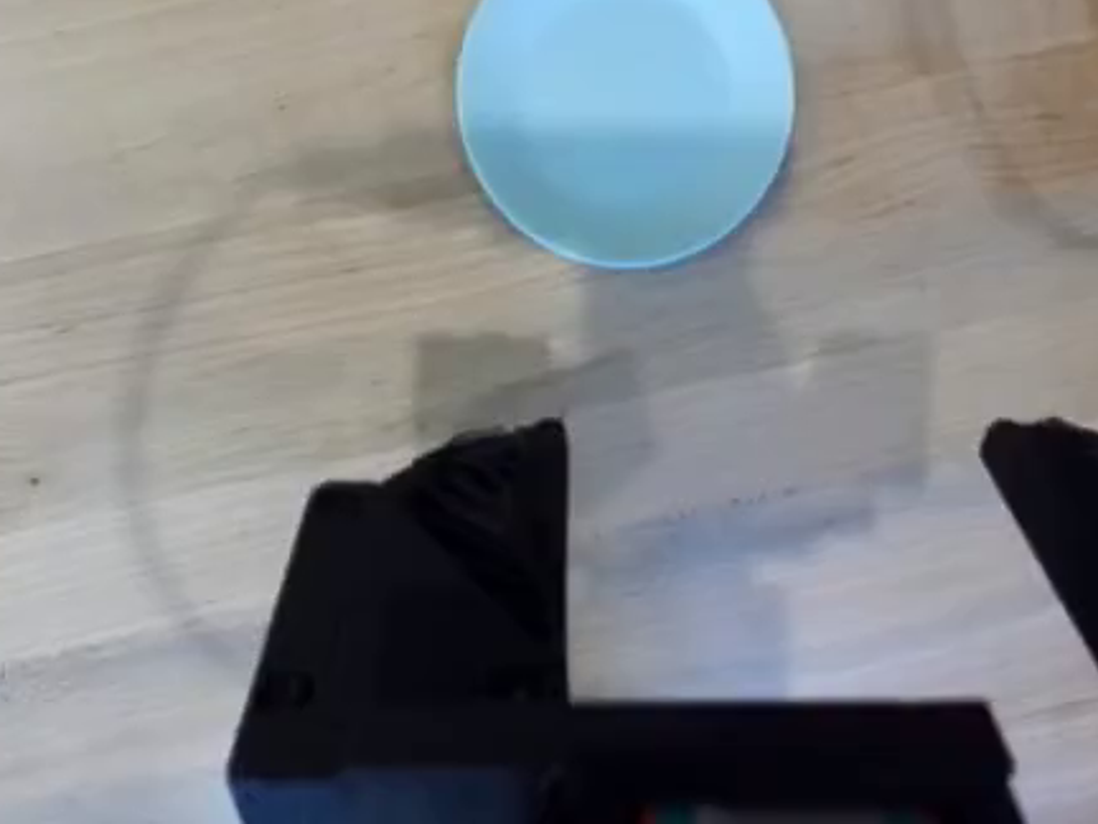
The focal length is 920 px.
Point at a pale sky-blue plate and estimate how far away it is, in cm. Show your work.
Position in the image: (621, 69)
Edges: (458, 94), (794, 94)
Size in pixels = 794 - 458 = 336 px
Real size ≈ 11.4 cm
Depth = focal length × real size / size in pixels = 920 × 11.4 / 336 = 31.2 cm
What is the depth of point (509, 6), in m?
0.308
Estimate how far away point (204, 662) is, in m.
0.339
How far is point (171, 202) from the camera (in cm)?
31.6
